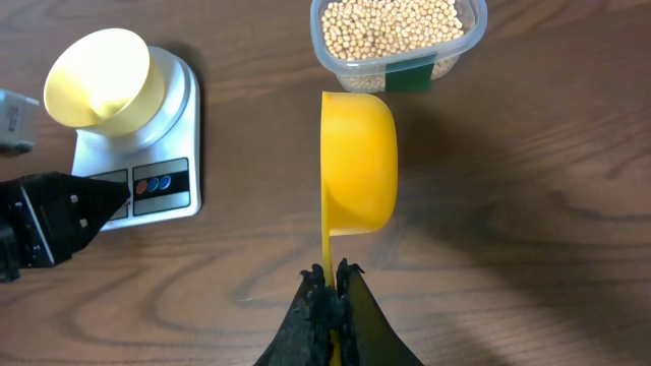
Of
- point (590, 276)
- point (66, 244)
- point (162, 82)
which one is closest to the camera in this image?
point (66, 244)

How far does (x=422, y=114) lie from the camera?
1.139 ft

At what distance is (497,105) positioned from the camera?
1.103ft

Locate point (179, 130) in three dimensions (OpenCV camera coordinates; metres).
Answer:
(-0.159, -0.057, 0.366)

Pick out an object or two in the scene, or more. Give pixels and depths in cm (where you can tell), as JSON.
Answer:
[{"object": "clear tub", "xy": [400, 37]}, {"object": "scale", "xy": [174, 116], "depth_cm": 36.4}, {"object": "bowl", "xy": [99, 82], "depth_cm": 37.0}, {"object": "bright yellow scoop", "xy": [358, 158], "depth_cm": 11.0}]

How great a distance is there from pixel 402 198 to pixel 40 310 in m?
0.40

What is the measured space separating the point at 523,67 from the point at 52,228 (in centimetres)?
44.7

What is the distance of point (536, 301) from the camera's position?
27.2 centimetres

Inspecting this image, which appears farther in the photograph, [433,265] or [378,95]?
[378,95]

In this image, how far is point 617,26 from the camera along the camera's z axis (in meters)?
0.34

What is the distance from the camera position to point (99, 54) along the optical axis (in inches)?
14.16

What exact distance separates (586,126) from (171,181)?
419 millimetres

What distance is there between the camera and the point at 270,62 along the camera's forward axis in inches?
16.01

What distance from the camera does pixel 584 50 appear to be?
34.0 centimetres

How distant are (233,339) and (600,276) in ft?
1.05

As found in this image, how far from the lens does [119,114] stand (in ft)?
1.03

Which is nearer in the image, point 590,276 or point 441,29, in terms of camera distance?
point 590,276

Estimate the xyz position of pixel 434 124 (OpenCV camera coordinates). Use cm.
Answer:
(11.6, -5.9, 34.1)
